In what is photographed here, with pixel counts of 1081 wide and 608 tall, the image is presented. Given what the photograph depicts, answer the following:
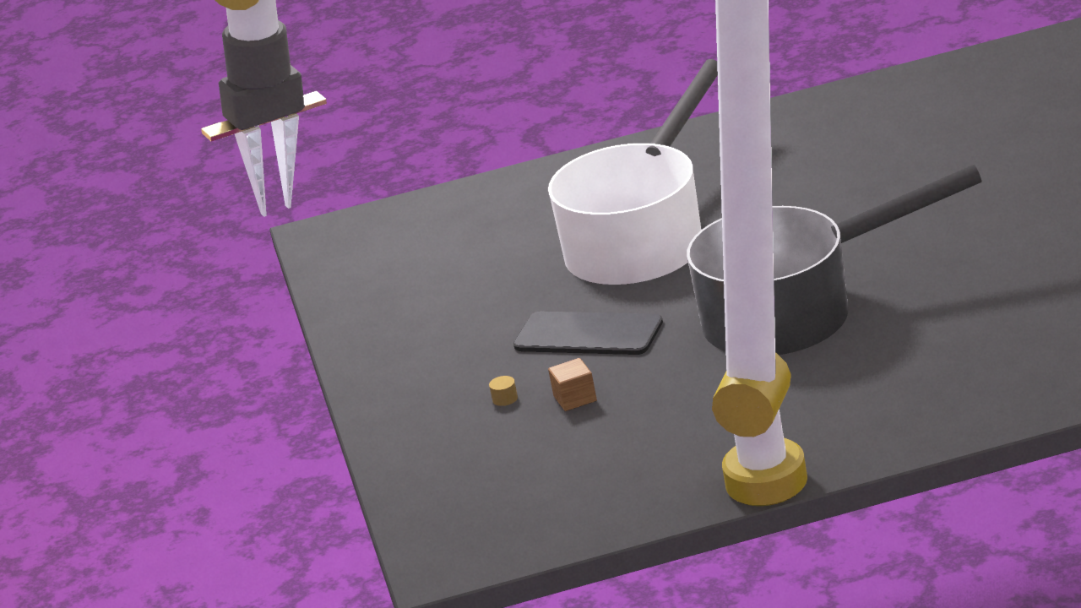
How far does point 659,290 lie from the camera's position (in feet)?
11.824

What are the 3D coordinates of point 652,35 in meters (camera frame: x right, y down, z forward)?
(0.216, -0.517, 6.061)

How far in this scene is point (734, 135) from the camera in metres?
2.982

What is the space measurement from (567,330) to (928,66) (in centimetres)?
71.6

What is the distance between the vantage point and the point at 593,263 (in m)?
3.629

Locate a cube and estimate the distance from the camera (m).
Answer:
(572, 384), 3.396 m

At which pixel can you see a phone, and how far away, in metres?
[589,333], 3.530 metres

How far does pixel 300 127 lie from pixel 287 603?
62.61 inches

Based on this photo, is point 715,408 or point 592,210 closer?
point 715,408

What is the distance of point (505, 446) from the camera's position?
336.9 cm

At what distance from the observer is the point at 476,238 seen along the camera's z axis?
3790mm

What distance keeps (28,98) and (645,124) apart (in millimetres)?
1356

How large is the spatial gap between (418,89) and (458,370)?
2.557m

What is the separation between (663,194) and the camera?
3.740m

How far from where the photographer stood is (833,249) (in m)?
3.421

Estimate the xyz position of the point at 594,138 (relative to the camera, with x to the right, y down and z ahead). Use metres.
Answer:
(0.099, -0.301, 5.721)

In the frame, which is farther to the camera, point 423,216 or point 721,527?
point 423,216

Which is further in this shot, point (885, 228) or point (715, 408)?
point (885, 228)

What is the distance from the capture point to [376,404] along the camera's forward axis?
3491 millimetres
